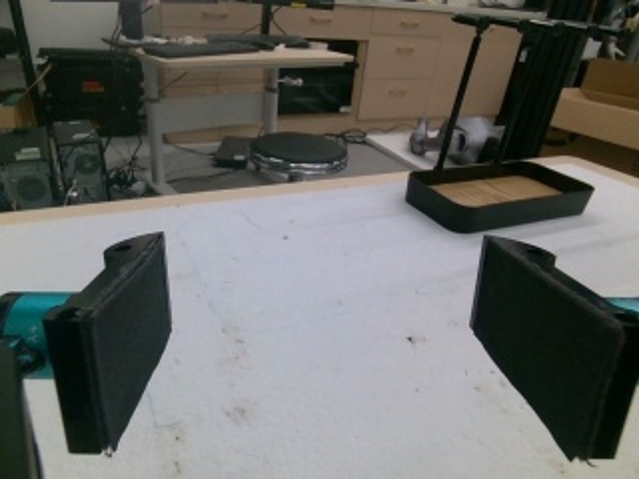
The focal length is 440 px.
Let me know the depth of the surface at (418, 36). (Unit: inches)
about 114.4 in
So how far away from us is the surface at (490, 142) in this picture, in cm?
about 233.0 cm
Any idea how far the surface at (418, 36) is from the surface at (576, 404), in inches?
about 125.9 in
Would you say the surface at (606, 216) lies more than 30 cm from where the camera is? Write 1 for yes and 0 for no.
1
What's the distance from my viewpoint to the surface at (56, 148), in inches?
about 57.4 in
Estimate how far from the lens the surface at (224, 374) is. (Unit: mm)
about 255 mm
